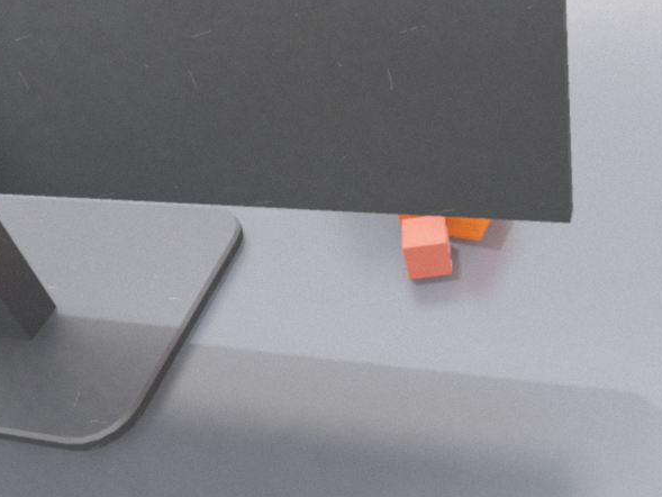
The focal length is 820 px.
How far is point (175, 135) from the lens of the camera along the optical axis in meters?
0.347

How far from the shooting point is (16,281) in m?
0.440

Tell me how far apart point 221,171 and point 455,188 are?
0.332 ft

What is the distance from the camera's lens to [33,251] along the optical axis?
51.3cm

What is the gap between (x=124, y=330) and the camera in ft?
1.452

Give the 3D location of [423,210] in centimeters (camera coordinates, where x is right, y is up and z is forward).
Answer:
(3.7, 1.5, 33.0)

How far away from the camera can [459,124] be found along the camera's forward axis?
29.5 centimetres

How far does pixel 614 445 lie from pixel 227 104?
211 mm

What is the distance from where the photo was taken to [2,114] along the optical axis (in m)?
0.373

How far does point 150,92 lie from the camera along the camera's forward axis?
13.18 inches

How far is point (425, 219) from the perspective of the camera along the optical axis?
1.421 feet

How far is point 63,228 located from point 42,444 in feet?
0.527

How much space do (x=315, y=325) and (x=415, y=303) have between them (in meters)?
0.053

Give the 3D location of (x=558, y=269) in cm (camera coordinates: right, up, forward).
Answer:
(11.7, -1.1, 41.7)

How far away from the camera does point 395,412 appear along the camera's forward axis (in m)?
0.375

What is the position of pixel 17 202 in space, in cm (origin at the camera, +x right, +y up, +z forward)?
(-20.4, 3.0, 55.7)
